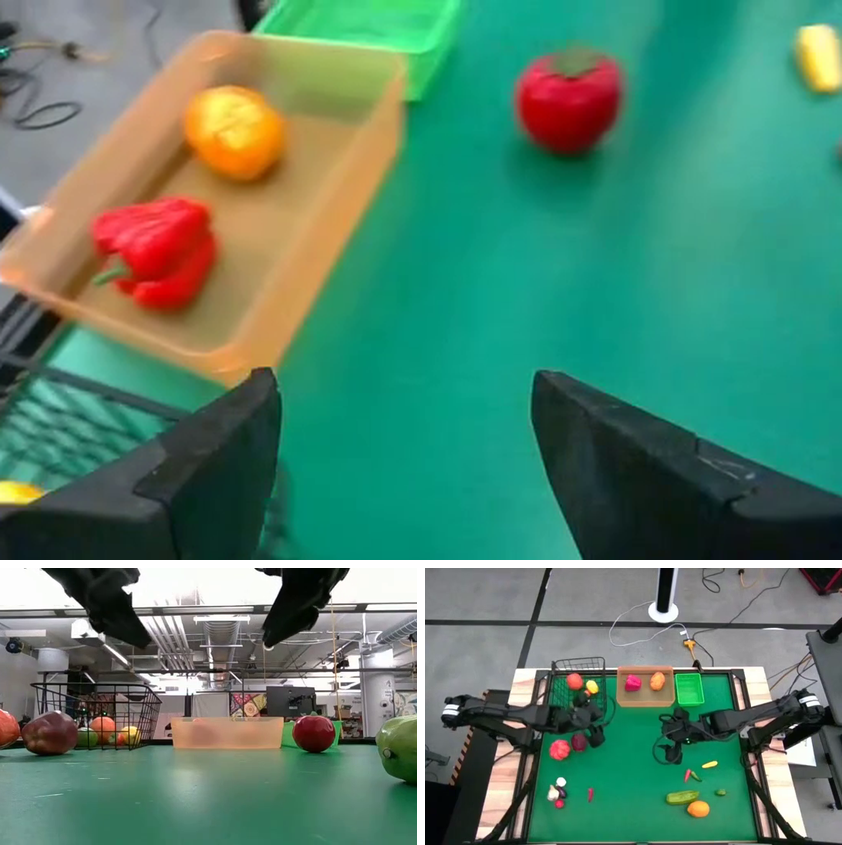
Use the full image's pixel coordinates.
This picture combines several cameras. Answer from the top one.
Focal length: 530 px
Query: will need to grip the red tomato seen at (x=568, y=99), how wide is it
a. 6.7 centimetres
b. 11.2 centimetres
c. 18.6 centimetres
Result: a
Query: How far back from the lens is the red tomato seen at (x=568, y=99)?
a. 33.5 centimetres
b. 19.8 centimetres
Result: a
